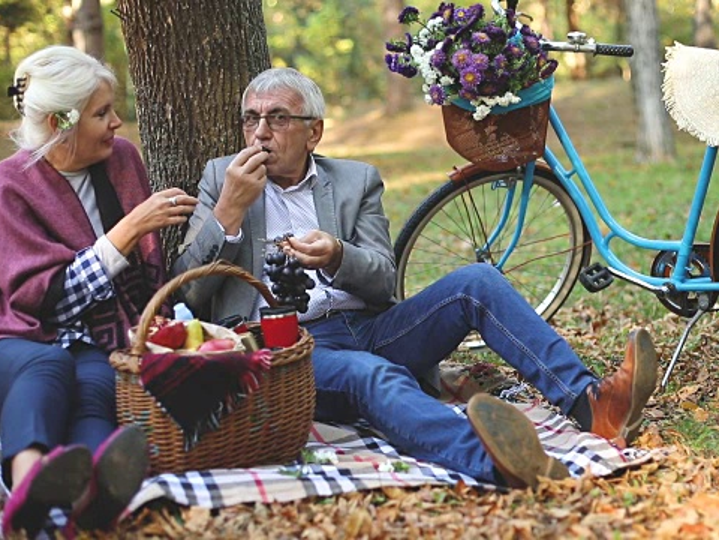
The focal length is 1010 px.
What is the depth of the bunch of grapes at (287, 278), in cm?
336.7
